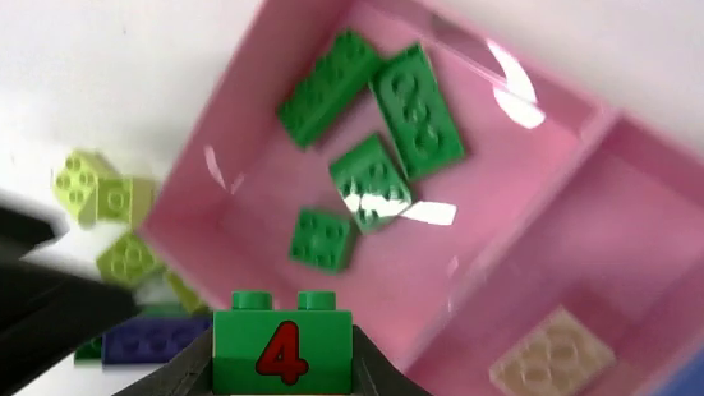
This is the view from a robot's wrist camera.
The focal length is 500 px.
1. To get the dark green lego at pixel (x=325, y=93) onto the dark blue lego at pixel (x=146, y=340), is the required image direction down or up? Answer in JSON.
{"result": "down"}
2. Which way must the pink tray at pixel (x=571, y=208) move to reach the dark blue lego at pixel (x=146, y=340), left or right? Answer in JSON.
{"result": "left"}
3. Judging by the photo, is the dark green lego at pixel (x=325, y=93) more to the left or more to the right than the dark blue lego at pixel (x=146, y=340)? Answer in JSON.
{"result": "right"}
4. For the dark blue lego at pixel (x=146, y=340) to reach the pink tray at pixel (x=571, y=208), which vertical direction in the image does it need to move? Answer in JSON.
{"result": "up"}
